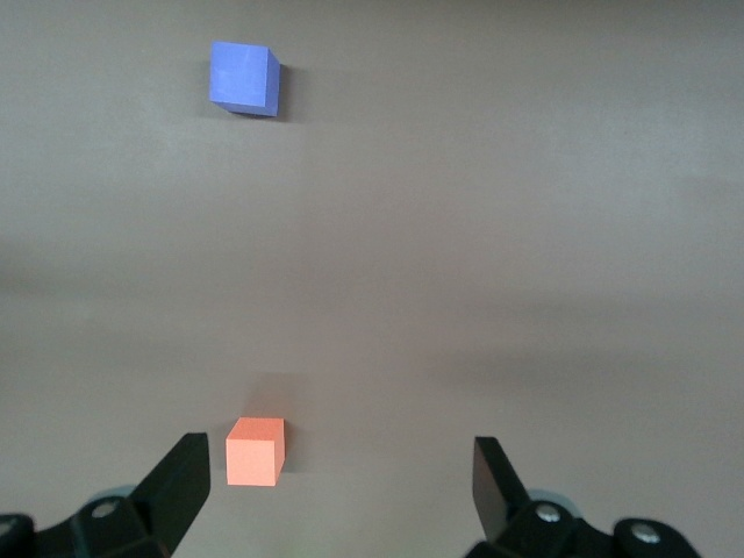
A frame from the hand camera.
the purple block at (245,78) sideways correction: Left: 12.2 cm
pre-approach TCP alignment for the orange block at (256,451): Left: 13.2 cm, then down: 19.6 cm
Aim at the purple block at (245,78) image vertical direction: Up
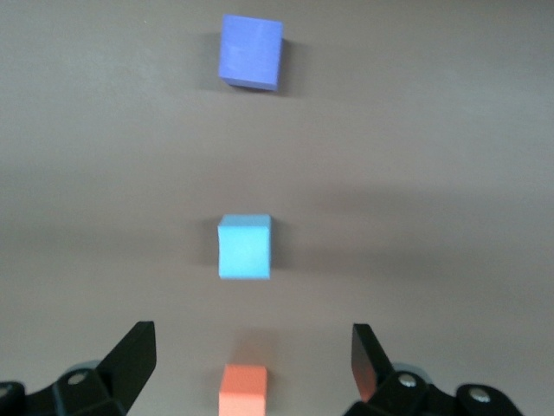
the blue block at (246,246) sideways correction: Left: 2.4 cm
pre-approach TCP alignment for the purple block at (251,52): Left: 1.6 cm, then up: 19.8 cm
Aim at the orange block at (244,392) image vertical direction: Down
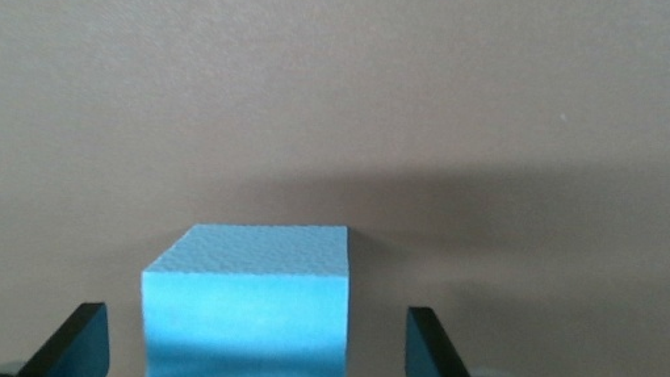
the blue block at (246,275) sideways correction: Left: 0.3 cm
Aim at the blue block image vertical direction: Up
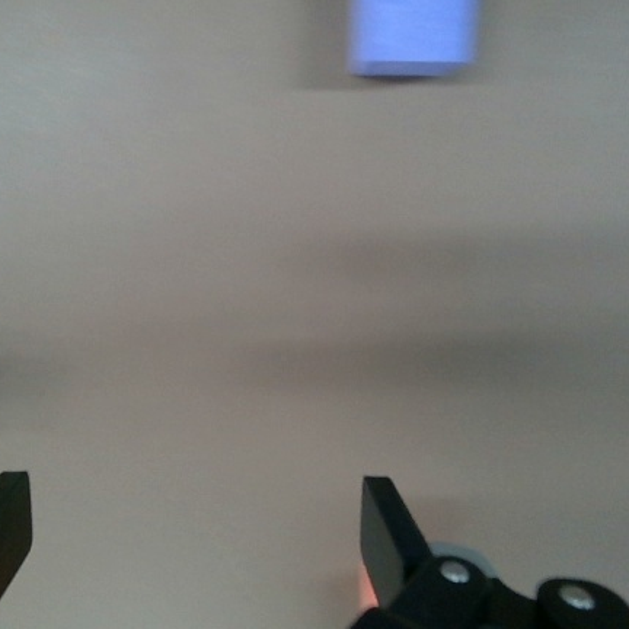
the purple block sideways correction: Right: 11.5 cm
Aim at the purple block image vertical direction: Up
